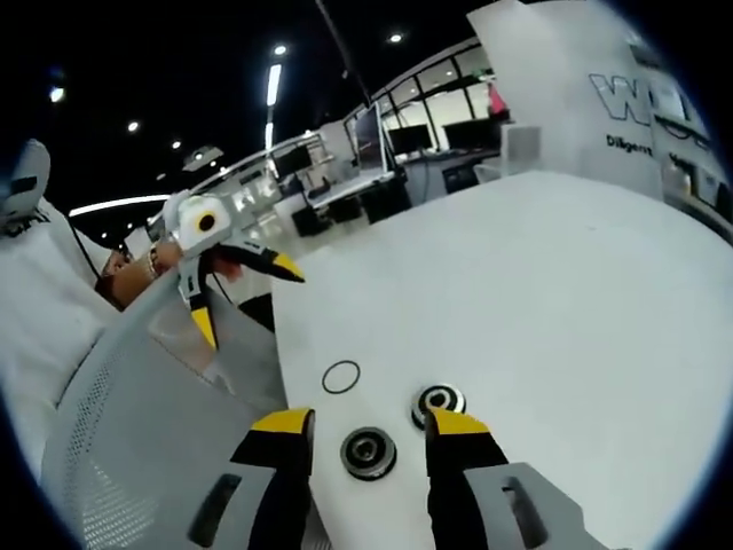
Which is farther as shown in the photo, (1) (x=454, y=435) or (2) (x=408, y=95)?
(2) (x=408, y=95)

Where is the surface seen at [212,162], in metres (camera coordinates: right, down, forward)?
(-3.346, -2.753, 3.815)

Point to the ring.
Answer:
(340, 377)

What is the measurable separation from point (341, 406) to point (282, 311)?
0.243 meters

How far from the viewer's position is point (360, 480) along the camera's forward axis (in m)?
0.146

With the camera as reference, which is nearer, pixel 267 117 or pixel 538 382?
pixel 538 382

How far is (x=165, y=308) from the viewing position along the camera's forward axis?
0.227m

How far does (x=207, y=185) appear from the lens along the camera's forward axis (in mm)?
4162

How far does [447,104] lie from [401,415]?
3.965 meters

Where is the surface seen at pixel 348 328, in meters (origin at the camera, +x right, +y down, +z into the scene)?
(-0.027, 0.048, 0.314)

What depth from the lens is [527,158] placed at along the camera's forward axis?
1.256m

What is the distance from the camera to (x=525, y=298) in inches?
9.95

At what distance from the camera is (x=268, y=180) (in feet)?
14.952

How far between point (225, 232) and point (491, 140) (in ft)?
9.850

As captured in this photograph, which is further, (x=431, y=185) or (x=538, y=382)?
(x=431, y=185)

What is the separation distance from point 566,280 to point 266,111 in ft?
15.520

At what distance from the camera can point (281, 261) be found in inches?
11.52

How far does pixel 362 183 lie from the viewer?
2.209ft
